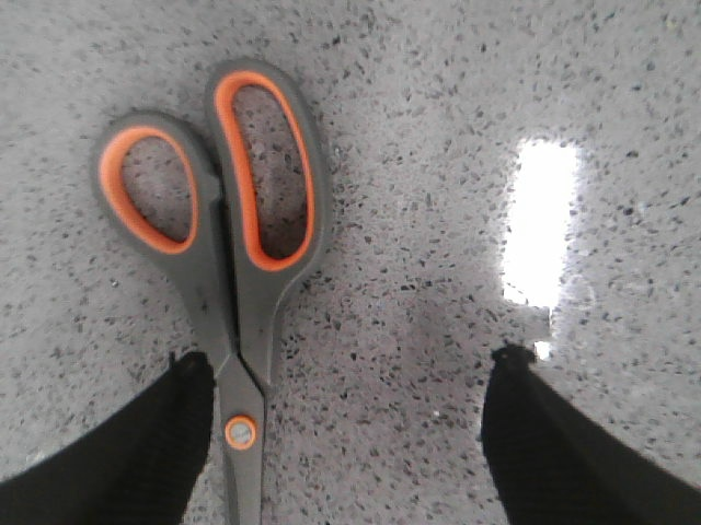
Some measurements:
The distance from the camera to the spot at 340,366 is 18.1 cm.
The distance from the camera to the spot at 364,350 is 18.0 cm.
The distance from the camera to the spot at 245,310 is 17.4 cm.
